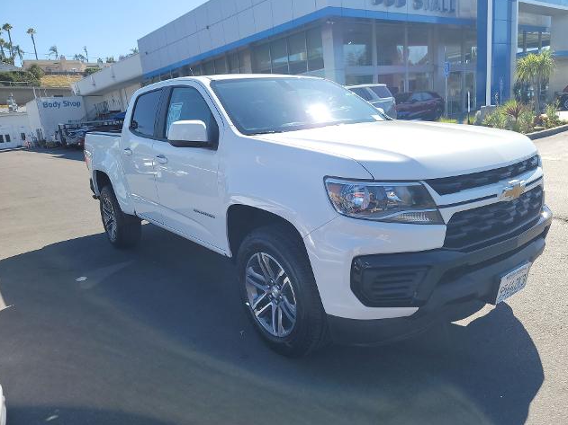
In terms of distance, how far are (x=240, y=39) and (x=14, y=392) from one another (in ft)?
82.1

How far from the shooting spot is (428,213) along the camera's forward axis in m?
2.47

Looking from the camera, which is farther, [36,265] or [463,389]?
[36,265]

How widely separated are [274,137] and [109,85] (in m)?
47.6

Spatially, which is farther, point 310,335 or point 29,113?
point 29,113

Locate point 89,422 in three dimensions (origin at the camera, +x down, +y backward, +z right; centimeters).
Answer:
(123, -269, -113)

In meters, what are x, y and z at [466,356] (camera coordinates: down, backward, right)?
(0.95, -3.06, 1.21)

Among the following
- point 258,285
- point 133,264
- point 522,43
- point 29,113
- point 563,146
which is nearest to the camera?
point 258,285

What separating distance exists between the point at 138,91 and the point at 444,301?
13.9 feet

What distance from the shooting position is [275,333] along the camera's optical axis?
321 cm

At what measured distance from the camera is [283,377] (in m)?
3.00

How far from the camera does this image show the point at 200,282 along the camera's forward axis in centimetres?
473

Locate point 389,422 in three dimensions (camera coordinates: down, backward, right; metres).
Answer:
(1.14, -2.52, 0.57)

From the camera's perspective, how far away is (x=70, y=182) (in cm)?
1359

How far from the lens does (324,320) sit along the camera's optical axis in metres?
2.84

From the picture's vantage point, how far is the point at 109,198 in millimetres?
5915

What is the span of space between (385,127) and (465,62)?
29.6 m

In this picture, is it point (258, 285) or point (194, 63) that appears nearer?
point (258, 285)

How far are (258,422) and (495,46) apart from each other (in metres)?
26.1

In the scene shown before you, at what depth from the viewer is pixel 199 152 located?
12.2 ft

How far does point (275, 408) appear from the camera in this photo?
2.70 meters

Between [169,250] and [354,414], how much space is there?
3.80m

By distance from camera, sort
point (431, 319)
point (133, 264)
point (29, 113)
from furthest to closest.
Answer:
point (29, 113)
point (133, 264)
point (431, 319)
